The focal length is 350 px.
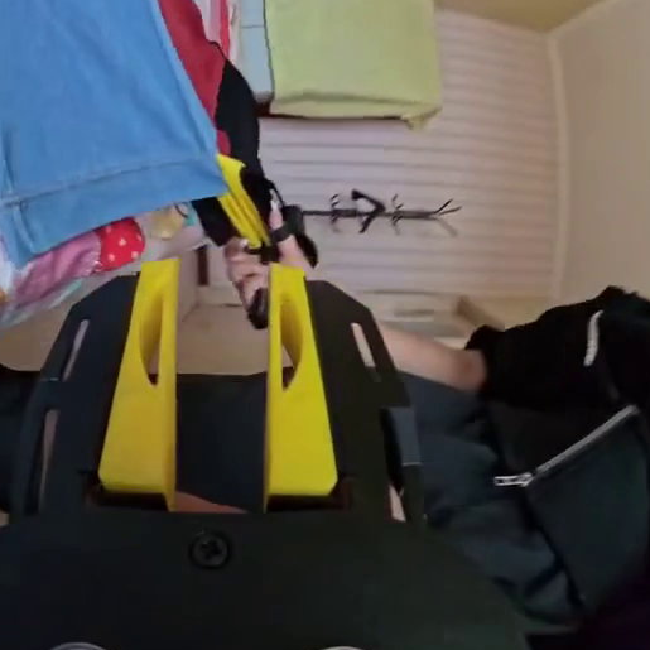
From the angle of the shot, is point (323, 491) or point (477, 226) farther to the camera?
point (477, 226)

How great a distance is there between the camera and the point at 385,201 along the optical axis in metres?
2.44

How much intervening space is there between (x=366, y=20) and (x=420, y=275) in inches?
70.52

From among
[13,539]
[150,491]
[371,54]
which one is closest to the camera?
[13,539]

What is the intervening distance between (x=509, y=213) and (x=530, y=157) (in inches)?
17.82

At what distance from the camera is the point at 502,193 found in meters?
2.38

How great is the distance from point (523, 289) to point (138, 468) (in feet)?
10.15

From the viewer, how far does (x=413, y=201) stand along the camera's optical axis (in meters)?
2.43

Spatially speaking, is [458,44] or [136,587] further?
[458,44]

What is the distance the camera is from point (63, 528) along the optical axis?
0.142 feet

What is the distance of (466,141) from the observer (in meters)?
2.24

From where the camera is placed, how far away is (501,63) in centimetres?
201.1

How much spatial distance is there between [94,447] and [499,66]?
2994 mm

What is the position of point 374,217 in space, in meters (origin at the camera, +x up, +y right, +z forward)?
(0.742, 0.368, 2.472)

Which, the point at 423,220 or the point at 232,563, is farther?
the point at 423,220

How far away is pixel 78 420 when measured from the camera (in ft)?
0.21

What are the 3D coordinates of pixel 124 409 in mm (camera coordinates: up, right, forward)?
(-20, -42, 69)

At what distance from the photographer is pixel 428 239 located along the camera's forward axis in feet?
8.34

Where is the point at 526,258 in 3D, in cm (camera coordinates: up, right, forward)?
(45.3, 159.0, 257.4)

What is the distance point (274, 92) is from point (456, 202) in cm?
145.8

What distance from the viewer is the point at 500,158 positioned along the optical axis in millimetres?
2283

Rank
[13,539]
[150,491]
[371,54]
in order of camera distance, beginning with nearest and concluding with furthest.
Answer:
[13,539] < [150,491] < [371,54]

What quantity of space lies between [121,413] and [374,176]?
2.55m
